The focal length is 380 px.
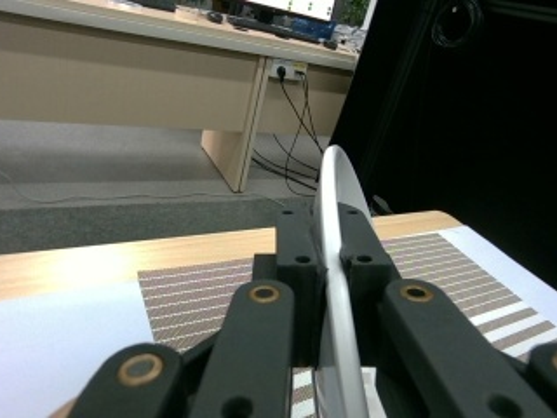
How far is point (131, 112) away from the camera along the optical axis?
1.50 metres

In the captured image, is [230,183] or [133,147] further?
[133,147]

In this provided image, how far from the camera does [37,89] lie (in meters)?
1.33

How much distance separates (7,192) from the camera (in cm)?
151.8

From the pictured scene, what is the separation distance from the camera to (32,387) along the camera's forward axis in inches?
10.28

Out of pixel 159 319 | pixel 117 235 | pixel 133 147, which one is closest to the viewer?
pixel 159 319

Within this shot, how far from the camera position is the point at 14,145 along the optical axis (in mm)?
1840

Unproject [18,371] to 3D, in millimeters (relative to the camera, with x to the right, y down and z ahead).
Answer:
(-184, 115, 268)

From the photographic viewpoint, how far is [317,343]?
0.277 feet

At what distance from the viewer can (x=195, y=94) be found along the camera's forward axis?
1567mm

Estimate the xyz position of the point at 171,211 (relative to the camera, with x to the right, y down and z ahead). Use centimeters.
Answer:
(-46.4, 1.1, 165.0)

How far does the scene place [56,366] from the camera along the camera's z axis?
0.909 feet

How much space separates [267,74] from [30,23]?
846 millimetres

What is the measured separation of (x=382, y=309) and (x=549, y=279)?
134.0 cm

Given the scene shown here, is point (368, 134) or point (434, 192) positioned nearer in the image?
point (434, 192)

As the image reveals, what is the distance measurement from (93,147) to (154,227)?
0.78 meters

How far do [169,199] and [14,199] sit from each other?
1.942 ft
